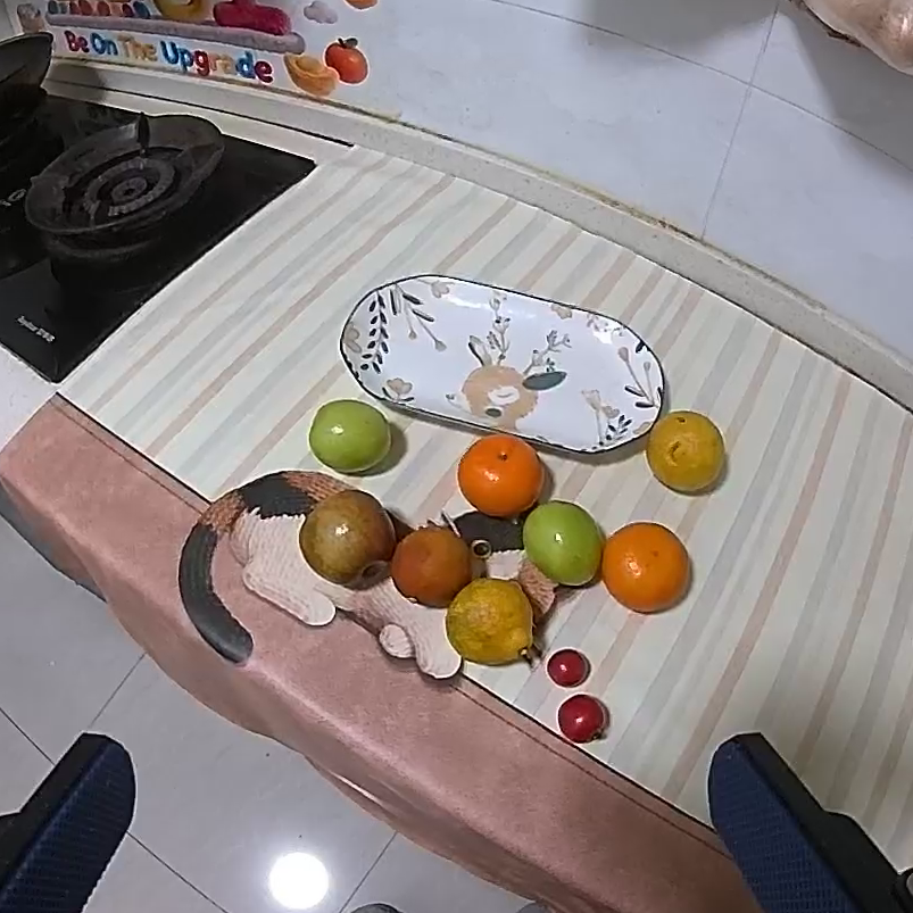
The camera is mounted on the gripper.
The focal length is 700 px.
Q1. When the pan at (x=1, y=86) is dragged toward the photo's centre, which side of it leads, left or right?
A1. right

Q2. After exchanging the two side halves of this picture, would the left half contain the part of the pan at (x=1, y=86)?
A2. no

